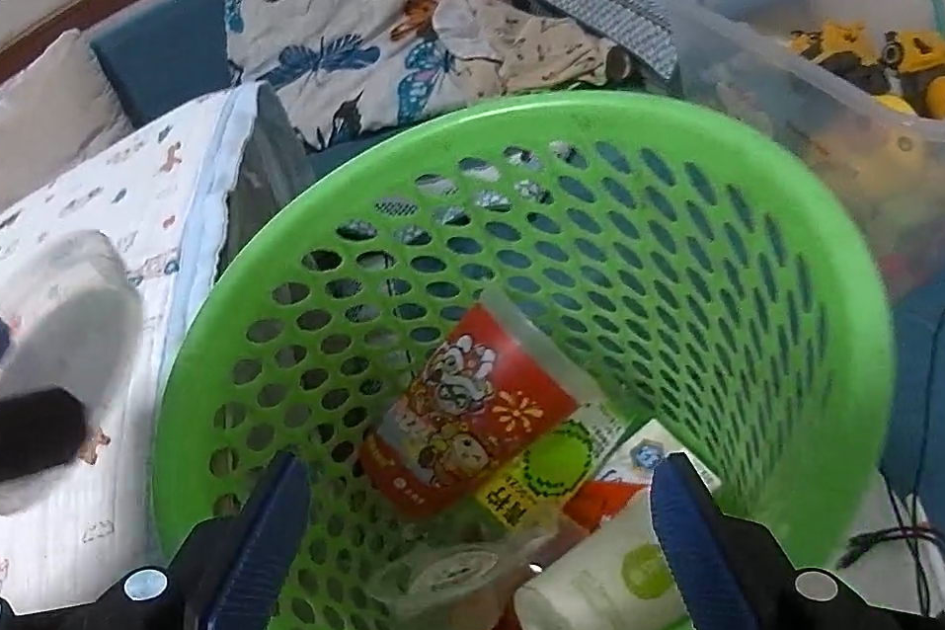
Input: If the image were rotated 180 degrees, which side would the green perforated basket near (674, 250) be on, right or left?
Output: Left.
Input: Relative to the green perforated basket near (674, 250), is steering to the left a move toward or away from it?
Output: Away from.
